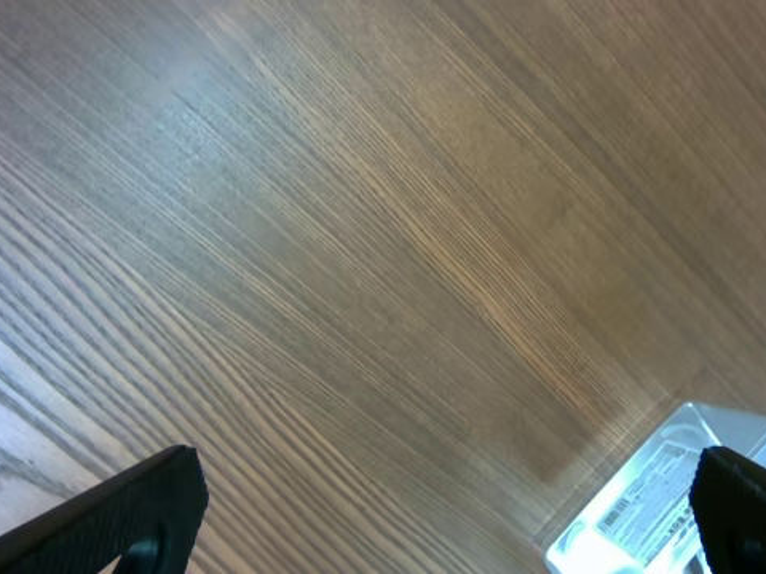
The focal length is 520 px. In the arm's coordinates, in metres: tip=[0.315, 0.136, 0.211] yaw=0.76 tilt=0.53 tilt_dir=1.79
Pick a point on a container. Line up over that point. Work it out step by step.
Container: at (631, 534)
Going straight down, the gripper lands at: (340, 342)
Gap right in the image: about 0.166 m
Gap up in the image: about -0.114 m
Image right, in the arm's axes = (cos(yaw), sin(yaw)) = (cos(0.76), sin(0.76)) = (0.725, 0.689)
Image up, in the arm's axes = (-sin(yaw), cos(yaw)) = (-0.689, 0.725)
Move = gap right * image right + gap up * image up = 0.166 * (0.725, 0.689) + (-0.114) * (-0.689, 0.725) = (0.199, 0.032) m
Target = tip + move = (0.315, 0.136) + (0.199, 0.032) = (0.514, 0.168) m
Length of the move = sqrt(0.199^2 + 0.032^2) = 0.202 m
Lined up to begin with (within 0.02 m)? 0.202 >= 0.02, so no
